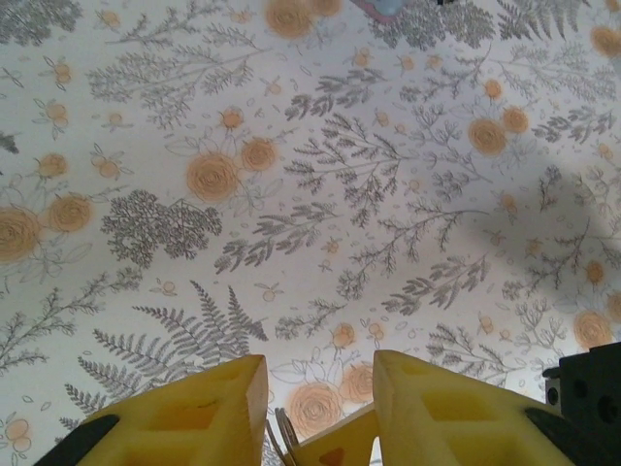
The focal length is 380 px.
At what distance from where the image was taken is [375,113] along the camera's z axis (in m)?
0.34

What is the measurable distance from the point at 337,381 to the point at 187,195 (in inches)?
7.20

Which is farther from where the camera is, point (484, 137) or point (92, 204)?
point (484, 137)

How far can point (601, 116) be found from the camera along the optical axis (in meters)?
0.40

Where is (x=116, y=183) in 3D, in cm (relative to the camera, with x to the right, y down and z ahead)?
(-15.0, -3.8, 28.6)

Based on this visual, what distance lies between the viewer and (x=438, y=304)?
0.32 metres

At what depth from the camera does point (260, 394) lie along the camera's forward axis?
8.6cm

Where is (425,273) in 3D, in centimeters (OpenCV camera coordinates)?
(9.4, 3.3, 31.9)

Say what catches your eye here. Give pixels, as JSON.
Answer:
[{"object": "key", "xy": [282, 434]}]

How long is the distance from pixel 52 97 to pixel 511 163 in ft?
1.32

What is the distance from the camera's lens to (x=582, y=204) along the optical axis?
36.8 centimetres

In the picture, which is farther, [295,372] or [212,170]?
[212,170]

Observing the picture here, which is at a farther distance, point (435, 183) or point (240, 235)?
point (435, 183)

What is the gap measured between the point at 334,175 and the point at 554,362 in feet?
0.82

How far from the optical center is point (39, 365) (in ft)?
0.82

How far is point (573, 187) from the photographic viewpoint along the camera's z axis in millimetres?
371

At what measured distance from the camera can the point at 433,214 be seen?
13.12 inches
